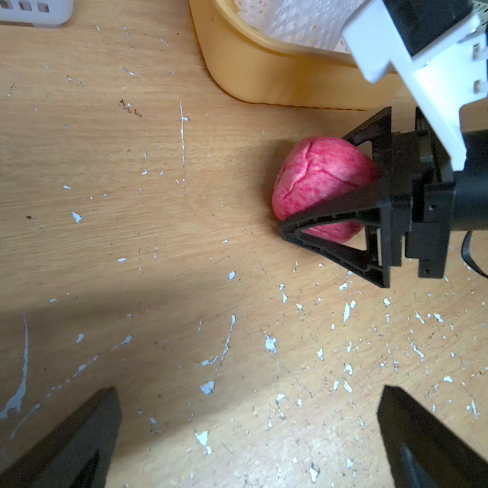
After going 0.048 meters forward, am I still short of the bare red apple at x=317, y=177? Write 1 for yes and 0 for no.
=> 1
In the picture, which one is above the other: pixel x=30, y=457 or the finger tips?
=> the finger tips
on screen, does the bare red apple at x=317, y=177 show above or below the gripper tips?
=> above
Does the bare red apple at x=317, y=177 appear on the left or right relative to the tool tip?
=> right
